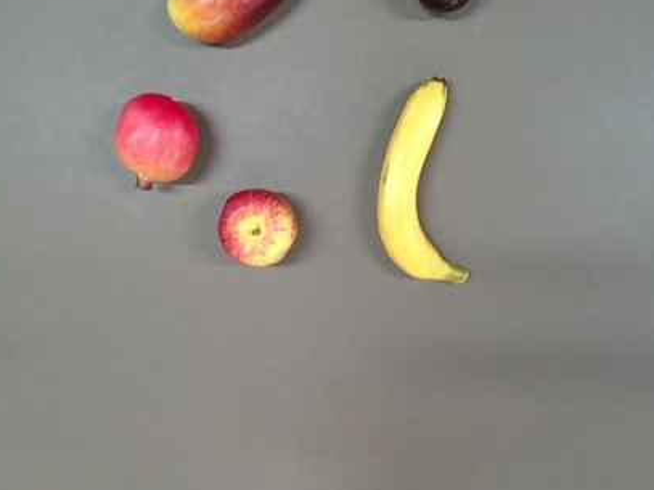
will need to grip the red-yellow apple seen at 257,227, how wide is it
Measure in centimetres. A rough figure will do.
Answer:
about 7 cm
Let me check the distance from the banana seen at 410,251 to the red-yellow apple seen at 257,227. Measure in centimetres. A rough figure will do.
Answer:
about 14 cm
Camera-to-red-yellow apple seen at 257,227 range, in centimetres? A rough figure will do.
Answer:
about 57 cm
